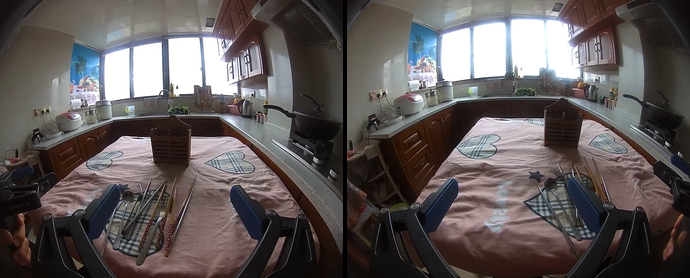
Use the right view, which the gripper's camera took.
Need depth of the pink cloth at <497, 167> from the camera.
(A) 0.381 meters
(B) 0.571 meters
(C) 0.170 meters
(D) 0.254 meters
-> (A)
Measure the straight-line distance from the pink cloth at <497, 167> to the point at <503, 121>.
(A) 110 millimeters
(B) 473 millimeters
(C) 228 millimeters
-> (B)
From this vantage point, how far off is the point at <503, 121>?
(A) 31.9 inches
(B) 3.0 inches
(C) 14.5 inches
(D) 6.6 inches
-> (A)
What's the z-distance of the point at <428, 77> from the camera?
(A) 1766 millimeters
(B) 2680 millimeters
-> (A)
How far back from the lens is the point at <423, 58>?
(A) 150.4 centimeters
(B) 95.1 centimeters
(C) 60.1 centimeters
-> (A)
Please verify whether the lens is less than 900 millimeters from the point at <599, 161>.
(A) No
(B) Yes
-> (B)
